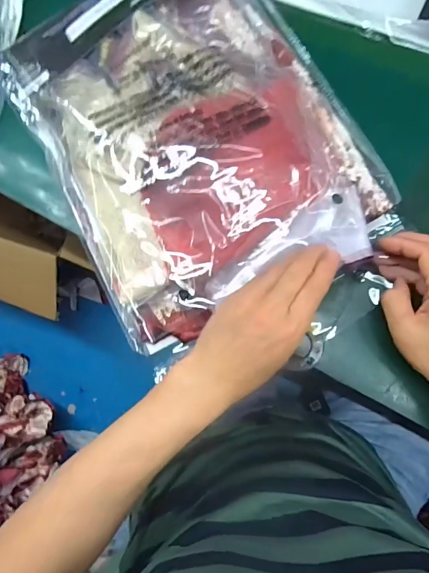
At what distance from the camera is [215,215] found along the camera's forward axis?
35.9cm

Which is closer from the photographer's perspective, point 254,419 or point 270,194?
point 270,194

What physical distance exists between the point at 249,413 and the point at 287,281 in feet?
0.783

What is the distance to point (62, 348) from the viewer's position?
1258mm

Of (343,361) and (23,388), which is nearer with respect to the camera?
(343,361)

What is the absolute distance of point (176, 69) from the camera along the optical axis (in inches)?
15.24

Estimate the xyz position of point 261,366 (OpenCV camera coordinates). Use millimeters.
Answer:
(39, 65, 303)

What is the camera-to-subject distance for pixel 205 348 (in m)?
0.319

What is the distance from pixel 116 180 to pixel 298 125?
188 mm

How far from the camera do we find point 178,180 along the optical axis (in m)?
0.371

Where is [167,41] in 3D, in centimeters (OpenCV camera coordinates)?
(-4.7, -24.7, 39.6)

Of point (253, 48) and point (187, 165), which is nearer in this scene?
point (187, 165)

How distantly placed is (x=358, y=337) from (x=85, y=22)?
44.8 centimetres

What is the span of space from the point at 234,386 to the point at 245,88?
285 mm

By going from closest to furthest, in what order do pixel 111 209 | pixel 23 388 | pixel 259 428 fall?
pixel 111 209 → pixel 259 428 → pixel 23 388

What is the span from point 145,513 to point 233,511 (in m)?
0.174

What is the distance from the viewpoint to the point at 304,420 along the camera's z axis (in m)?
0.487

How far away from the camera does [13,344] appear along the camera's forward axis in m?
1.282

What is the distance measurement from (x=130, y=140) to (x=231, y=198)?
11.8cm

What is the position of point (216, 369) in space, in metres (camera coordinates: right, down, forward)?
(0.003, 0.069, 0.309)

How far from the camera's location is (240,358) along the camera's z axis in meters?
0.306

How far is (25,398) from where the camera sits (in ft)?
3.495

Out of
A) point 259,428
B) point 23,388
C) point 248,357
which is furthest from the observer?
point 23,388
